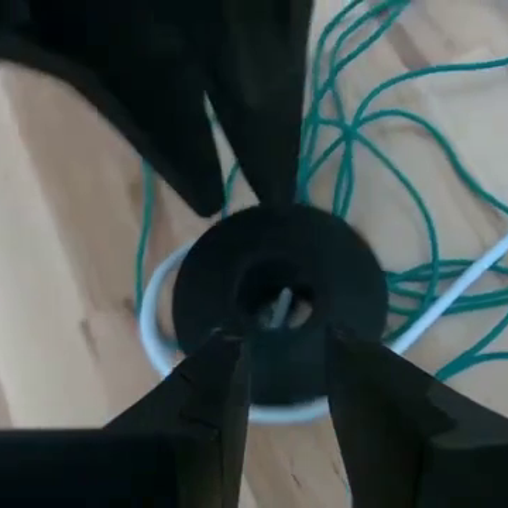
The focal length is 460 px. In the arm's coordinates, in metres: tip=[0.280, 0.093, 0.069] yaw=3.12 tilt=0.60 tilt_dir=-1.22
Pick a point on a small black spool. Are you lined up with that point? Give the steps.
Small black spool: at (277, 247)
Going straight down, the gripper lands at: (306, 336)
Offset right in the picture ≈ -0.010 m
Offset up in the picture ≈ 0.029 m
Picture right, in the arm's axes = (cos(yaw), sin(yaw)) = (cos(3.12), sin(3.12)) = (-1.000, 0.022)
Picture up, in the arm's axes = (-sin(yaw), cos(yaw)) = (-0.022, -1.000)
Move = offset right * picture right + offset up * picture up = -0.010 * (-1.000, 0.022) + 0.029 * (-0.022, -1.000) = (0.009, -0.029) m
Target = tip + move = (0.280, 0.093) + (0.009, -0.029) = (0.289, 0.064) m
Distance to move = sqrt(0.009^2 + (-0.029)^2) = 0.030 m
Lined up (within 0.02 m)? 0.030 >= 0.02, so no
